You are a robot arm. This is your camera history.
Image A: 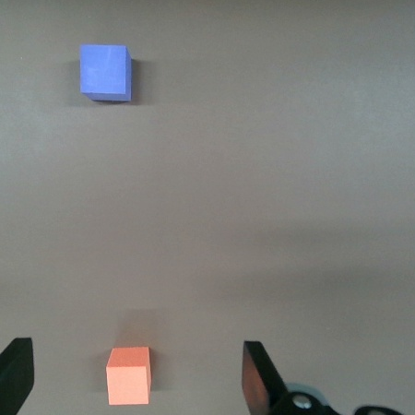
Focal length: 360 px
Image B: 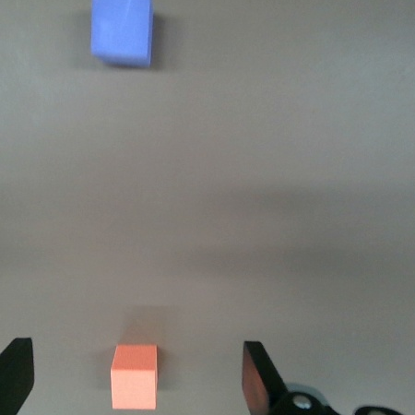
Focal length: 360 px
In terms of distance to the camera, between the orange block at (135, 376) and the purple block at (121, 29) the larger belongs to the orange block.
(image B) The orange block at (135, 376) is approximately 62 mm in width.
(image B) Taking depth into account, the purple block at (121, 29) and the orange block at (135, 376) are 426 mm apart.
